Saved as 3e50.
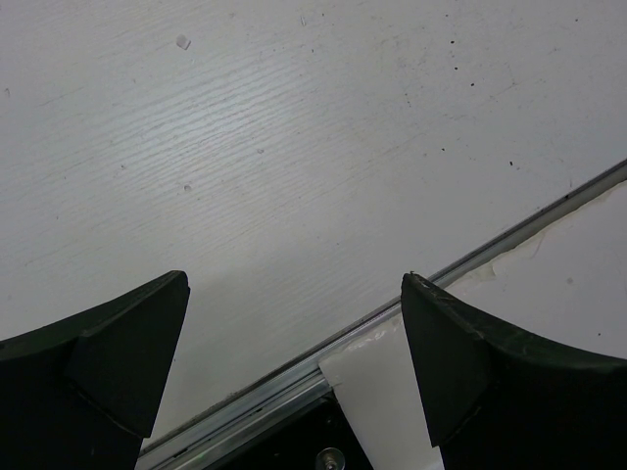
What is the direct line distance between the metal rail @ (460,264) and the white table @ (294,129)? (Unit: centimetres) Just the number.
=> 15.2
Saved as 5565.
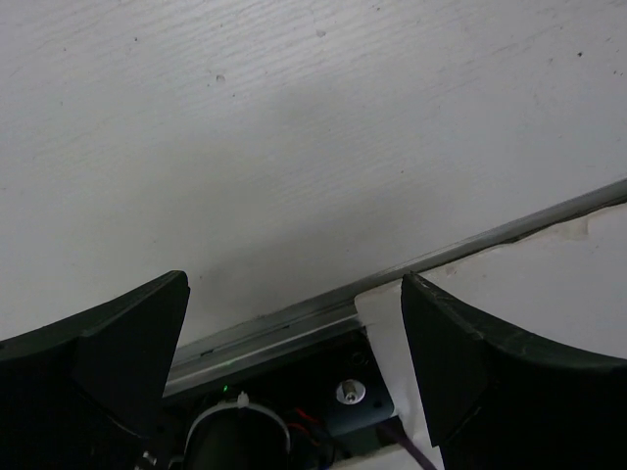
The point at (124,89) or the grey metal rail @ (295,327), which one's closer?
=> point at (124,89)
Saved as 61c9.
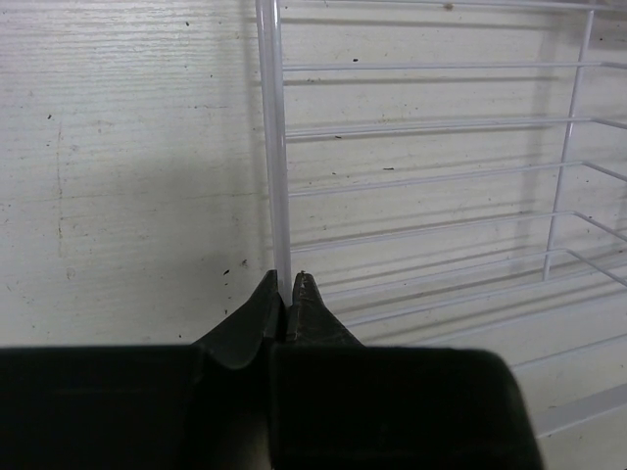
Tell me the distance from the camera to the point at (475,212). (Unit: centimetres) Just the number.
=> 26.4
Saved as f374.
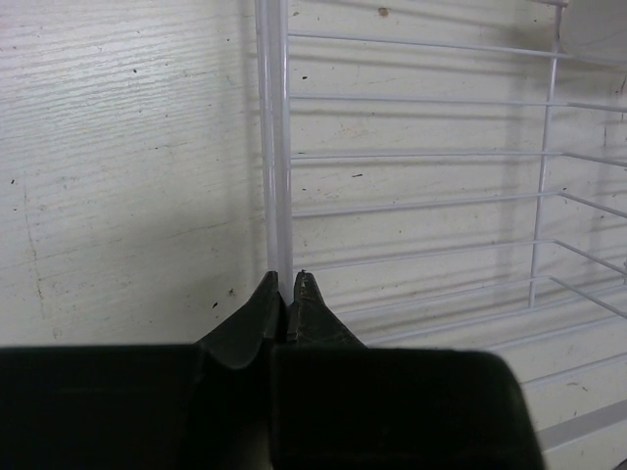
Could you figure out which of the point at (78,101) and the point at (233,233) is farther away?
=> point at (233,233)
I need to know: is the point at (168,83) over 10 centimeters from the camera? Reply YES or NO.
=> YES
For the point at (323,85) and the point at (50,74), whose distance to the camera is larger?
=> point at (323,85)
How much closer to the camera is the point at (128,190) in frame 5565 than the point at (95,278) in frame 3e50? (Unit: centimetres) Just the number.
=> 3.1
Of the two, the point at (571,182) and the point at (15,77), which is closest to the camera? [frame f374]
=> point at (15,77)
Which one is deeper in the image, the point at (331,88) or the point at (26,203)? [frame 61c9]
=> point at (331,88)
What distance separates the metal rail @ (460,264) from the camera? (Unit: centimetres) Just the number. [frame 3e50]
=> 27.6
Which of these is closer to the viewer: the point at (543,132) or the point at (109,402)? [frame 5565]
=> point at (109,402)
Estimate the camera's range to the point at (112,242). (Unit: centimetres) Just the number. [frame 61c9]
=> 19.6
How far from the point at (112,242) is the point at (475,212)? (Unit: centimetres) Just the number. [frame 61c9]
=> 22.7
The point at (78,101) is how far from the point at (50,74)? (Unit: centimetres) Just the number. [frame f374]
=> 1.5
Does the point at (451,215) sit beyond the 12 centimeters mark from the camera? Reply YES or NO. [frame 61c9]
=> YES
